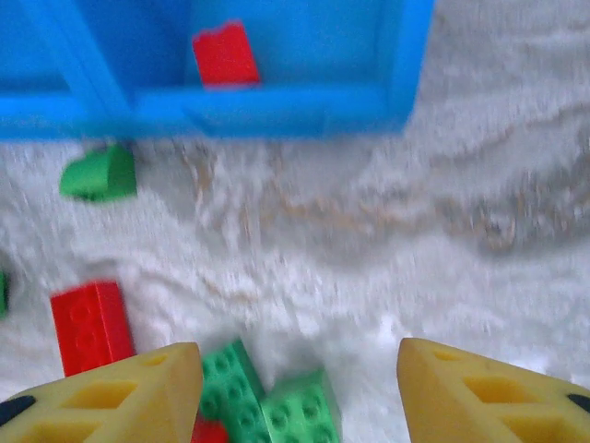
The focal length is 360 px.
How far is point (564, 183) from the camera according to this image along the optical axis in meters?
0.208

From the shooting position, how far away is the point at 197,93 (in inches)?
7.15

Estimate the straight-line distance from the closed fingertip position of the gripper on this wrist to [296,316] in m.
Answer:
0.125

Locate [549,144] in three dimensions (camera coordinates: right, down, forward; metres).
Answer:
(0.150, -0.046, 0.211)

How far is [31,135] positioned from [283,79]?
0.157m

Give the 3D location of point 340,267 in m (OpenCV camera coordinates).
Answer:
(0.027, 0.027, 0.217)

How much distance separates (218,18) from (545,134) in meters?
0.221

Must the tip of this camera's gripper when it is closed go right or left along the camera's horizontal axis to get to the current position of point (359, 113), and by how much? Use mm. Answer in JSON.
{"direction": "right", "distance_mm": 30}

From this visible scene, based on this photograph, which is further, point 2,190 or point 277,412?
point 2,190

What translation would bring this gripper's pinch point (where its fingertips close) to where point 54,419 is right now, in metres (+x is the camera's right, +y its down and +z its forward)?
(-0.041, -0.003, -0.035)

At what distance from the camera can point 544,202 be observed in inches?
8.18

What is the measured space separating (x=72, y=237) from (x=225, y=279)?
110 mm

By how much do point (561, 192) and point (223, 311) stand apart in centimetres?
21.3

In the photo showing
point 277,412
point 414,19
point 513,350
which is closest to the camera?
point 414,19

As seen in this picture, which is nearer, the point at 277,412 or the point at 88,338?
the point at 277,412

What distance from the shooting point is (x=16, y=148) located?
254mm

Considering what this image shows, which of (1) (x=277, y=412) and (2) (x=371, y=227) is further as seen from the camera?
(2) (x=371, y=227)

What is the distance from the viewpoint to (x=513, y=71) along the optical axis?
8.62 inches

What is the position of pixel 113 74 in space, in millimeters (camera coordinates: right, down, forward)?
(-86, -70, 169)

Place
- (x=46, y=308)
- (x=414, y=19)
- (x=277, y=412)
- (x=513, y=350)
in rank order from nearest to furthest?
(x=414, y=19)
(x=277, y=412)
(x=513, y=350)
(x=46, y=308)

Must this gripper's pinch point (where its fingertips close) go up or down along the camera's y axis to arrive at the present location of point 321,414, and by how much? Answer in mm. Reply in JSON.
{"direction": "down", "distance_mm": 57}

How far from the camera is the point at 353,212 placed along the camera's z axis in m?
0.220

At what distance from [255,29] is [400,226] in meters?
0.161

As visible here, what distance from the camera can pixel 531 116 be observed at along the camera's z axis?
214 millimetres

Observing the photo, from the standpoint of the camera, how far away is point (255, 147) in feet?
0.763

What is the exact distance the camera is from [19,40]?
25.9 cm

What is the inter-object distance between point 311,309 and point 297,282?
0.018 meters
